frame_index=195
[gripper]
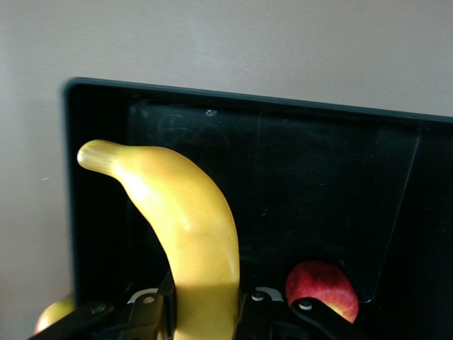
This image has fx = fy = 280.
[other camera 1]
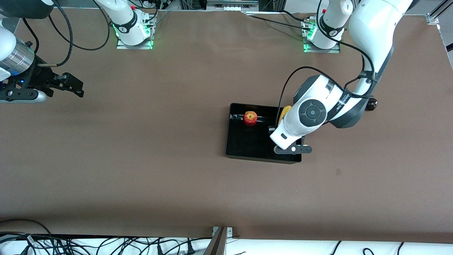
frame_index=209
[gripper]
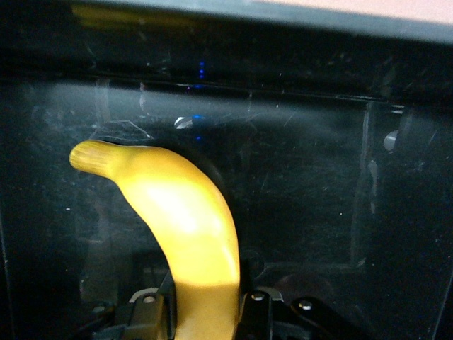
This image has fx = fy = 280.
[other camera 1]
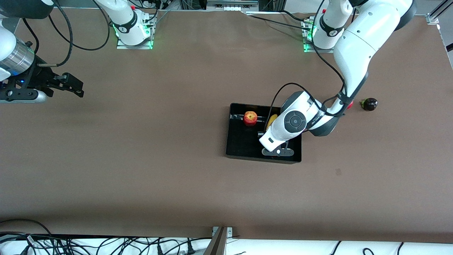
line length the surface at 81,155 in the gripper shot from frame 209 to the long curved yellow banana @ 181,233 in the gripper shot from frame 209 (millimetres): 66
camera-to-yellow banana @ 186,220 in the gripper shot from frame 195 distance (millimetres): 124
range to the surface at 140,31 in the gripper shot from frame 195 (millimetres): 257
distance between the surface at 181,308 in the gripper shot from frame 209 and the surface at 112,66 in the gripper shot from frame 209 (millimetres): 123
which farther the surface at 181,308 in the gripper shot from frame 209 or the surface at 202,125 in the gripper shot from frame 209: surface at 202,125 in the gripper shot from frame 209
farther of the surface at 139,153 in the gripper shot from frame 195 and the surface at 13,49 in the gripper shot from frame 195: surface at 13,49 in the gripper shot from frame 195
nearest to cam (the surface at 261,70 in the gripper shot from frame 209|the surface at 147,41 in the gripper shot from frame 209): surface at 147,41 in the gripper shot from frame 209
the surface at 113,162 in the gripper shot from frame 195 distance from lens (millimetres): 140
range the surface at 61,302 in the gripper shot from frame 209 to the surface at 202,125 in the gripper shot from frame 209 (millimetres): 146
